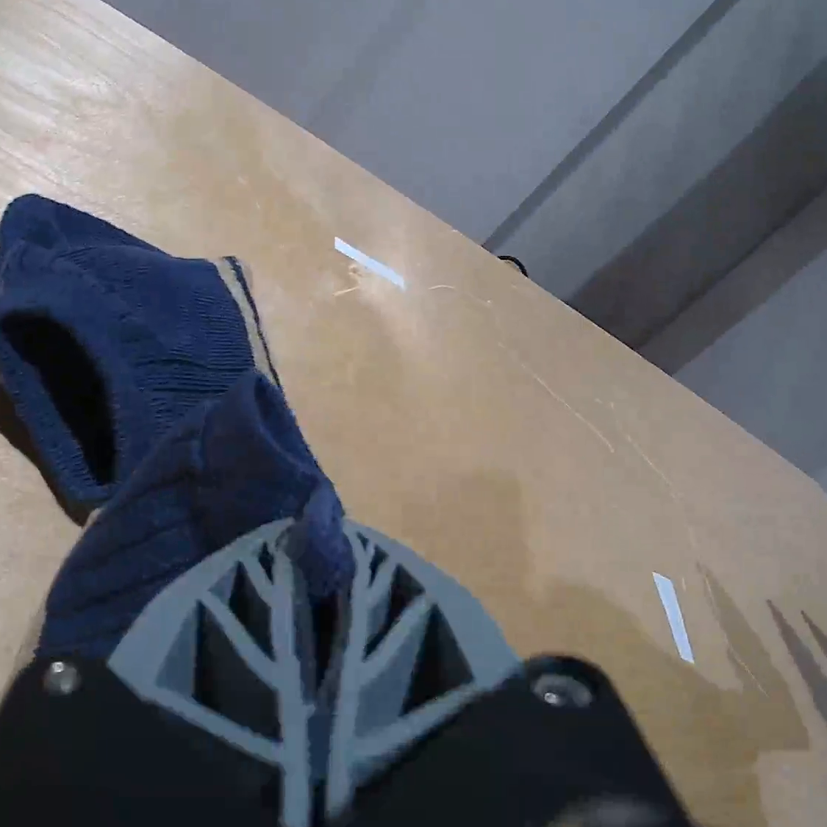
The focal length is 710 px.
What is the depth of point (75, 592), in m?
0.142
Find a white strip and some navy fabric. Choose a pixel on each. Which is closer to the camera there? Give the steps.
White strip: pixel (666, 589), depth ≈ 32.4 cm
Navy fabric: pixel (117, 335), depth ≈ 17.7 cm
Compare the depths: 17.7 < 32.4
Closer: navy fabric
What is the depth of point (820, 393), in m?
2.167
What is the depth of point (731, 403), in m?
2.190
